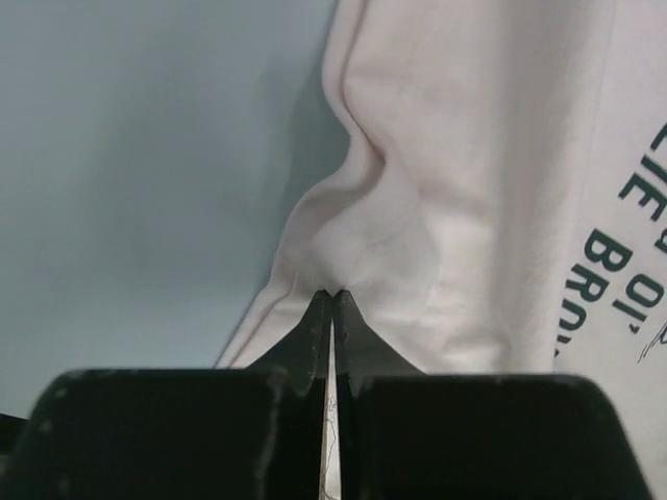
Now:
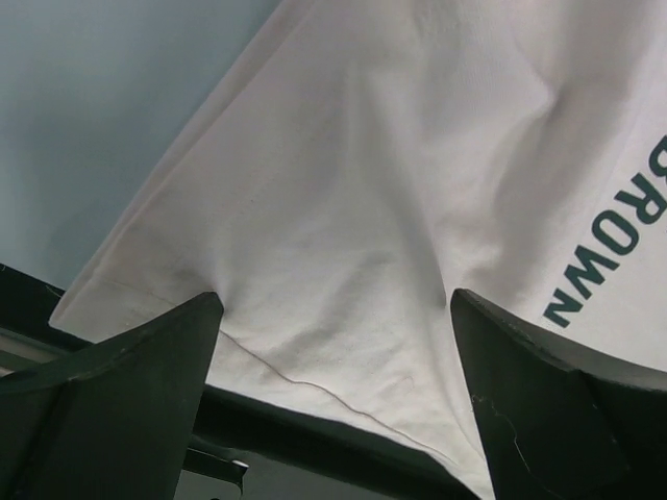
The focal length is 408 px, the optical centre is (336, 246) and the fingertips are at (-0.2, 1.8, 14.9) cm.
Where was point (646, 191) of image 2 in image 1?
[586, 276]
